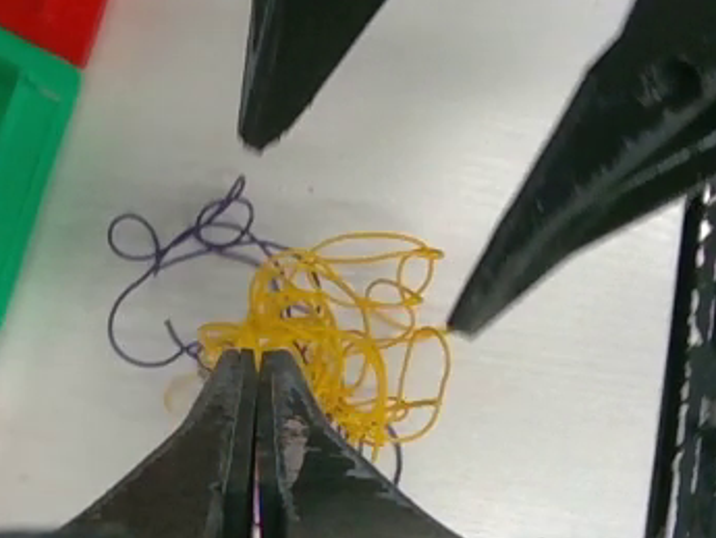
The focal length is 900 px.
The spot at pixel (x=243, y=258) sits 41 centimetres from the camera.
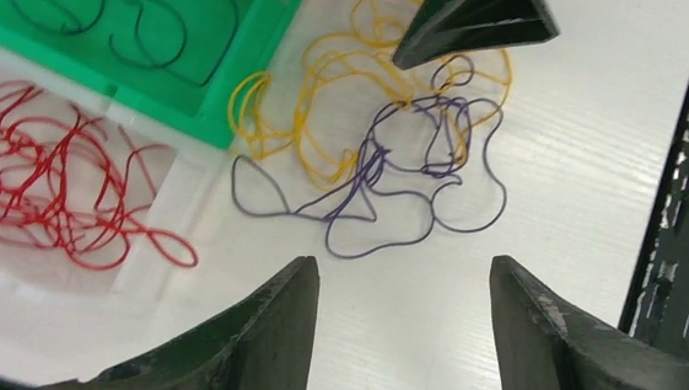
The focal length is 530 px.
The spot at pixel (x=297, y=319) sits 12 centimetres from the camera.
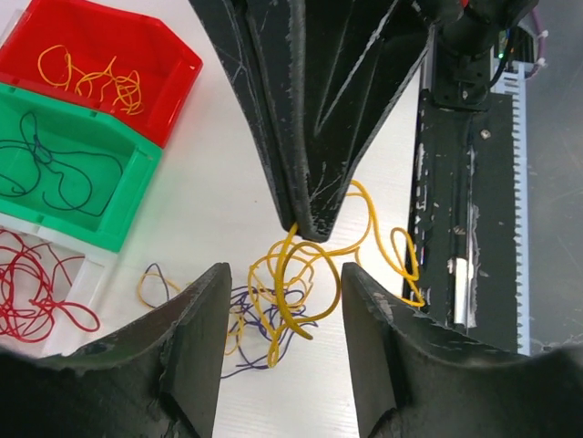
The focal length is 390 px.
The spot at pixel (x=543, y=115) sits 48 centimetres from the camera.
